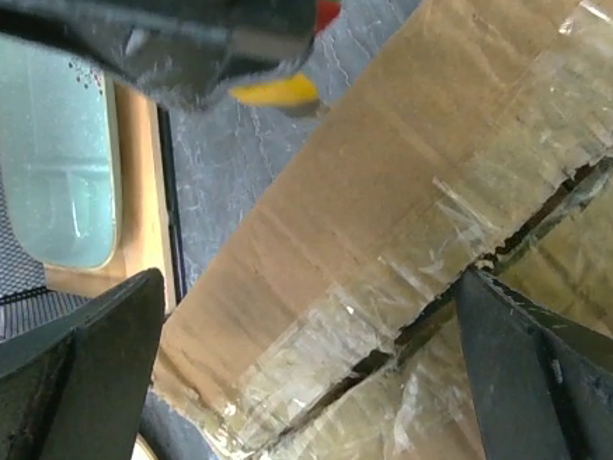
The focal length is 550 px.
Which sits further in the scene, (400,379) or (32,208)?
(32,208)

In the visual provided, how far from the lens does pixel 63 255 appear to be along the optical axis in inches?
16.01

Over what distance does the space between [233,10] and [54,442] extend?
7.2cm

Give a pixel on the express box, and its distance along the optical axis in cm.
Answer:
[421,139], 13.1 cm

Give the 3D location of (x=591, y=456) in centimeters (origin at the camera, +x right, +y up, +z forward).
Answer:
(4.0, -3.2, 7.7)

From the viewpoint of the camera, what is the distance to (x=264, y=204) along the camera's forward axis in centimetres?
16.2

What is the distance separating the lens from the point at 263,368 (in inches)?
6.92

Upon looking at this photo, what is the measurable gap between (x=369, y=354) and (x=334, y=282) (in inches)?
0.88

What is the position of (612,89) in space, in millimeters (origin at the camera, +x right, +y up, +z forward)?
(60, 28, 106)

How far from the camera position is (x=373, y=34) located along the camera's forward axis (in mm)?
279

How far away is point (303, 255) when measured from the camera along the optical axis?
0.16 meters

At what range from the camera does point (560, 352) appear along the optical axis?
0.09m

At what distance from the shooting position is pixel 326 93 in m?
0.30

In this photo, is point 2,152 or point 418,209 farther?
point 2,152

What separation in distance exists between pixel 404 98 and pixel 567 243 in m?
0.05

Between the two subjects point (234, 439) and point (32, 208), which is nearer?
point (234, 439)

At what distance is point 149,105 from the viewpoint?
1.189 ft

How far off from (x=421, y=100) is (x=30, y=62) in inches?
14.55
